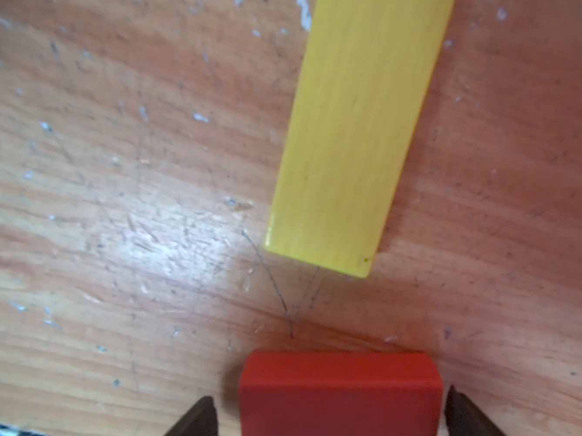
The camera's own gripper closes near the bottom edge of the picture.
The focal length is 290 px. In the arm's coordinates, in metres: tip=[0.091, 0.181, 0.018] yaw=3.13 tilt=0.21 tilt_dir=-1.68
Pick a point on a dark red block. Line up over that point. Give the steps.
Dark red block: pixel (339, 410)
Where the gripper would land: (334, 412)
Gap right in the image ≈ 0.001 m
Gap up in the image ≈ 0.008 m
Image right, in the arm's axes = (cos(yaw), sin(yaw)) = (cos(3.13), sin(3.13)) = (-1.000, 0.012)
Image up, in the arm's axes = (-sin(yaw), cos(yaw)) = (-0.012, -1.000)
Move = gap right · image right + gap up · image up = 0.001 · (-1.000, 0.012) + 0.008 · (-0.012, -1.000) = (-0.001, -0.008) m
Target = tip + move = (0.091, 0.181) + (-0.001, -0.008) = (0.090, 0.173) m
Length of the move = √((-0.001)² + (-0.008)²) = 0.008 m
Lined up already (within 0.02 m)? 0.008 < 0.02, so yes
